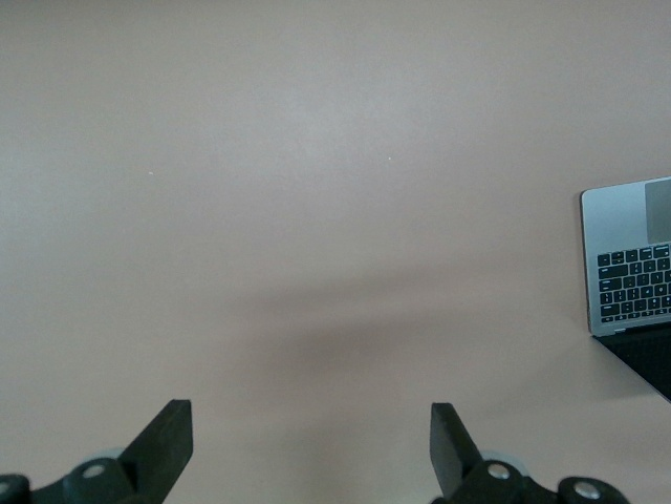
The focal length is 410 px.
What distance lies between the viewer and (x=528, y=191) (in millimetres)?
552

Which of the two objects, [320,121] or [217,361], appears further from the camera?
[217,361]

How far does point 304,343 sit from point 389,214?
0.222 metres

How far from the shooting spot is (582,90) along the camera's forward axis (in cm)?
52.9

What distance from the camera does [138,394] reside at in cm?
60.7

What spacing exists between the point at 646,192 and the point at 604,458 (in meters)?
0.398

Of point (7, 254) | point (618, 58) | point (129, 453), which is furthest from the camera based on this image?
point (7, 254)

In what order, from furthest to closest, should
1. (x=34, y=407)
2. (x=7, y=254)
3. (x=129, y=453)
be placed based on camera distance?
(x=34, y=407), (x=7, y=254), (x=129, y=453)

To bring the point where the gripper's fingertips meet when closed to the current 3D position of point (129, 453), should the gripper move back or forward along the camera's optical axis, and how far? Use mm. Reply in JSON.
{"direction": "back", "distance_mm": 49}

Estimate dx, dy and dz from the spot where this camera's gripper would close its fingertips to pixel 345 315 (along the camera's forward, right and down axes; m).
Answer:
(0.419, 0.020, 0.022)

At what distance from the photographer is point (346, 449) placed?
0.616 meters

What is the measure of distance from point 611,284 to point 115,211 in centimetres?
70.3

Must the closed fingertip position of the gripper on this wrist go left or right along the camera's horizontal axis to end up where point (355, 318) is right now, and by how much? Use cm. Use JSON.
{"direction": "right", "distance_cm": 3.5}

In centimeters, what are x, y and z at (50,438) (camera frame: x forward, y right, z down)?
(62.2, -44.4, 28.0)

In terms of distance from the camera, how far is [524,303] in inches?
22.71

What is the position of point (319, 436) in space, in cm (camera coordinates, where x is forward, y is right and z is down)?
(61.3, -3.0, 27.2)

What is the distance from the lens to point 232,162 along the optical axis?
0.551 metres

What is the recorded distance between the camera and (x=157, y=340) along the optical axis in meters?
0.593

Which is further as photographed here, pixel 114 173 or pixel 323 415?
pixel 323 415

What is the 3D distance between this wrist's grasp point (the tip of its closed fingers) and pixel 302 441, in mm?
503

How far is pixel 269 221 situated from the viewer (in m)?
0.563

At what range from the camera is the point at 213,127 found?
544 mm

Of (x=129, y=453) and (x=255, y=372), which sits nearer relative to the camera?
(x=129, y=453)

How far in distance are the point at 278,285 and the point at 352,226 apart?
134 millimetres

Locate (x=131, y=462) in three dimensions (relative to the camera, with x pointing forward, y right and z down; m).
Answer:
(0.113, -0.058, 0.058)

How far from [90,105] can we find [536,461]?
821mm

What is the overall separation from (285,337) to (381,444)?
221 millimetres
